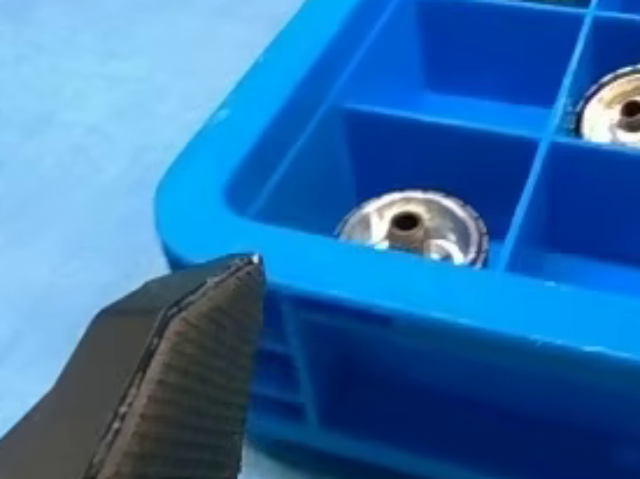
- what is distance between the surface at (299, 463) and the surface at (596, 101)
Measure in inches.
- Approximately 4.4 in.
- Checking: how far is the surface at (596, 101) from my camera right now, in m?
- Approximately 0.223 m.
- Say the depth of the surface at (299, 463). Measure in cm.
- Approximately 19.5 cm.
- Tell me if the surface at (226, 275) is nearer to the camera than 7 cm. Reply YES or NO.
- NO.
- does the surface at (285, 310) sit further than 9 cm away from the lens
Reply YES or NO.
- YES.
